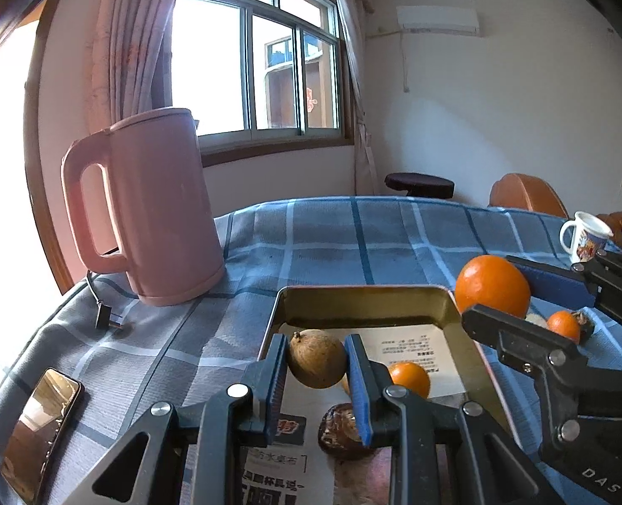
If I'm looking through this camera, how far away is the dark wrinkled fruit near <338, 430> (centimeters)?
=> about 12.1 centimeters
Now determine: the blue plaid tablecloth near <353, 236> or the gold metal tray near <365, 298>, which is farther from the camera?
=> the blue plaid tablecloth
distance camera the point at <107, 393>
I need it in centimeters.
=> about 15.1 centimeters
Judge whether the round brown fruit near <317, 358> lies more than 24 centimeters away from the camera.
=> nope
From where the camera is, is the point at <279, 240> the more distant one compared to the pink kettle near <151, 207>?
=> yep
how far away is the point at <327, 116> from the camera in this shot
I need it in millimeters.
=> about 2121 millimeters
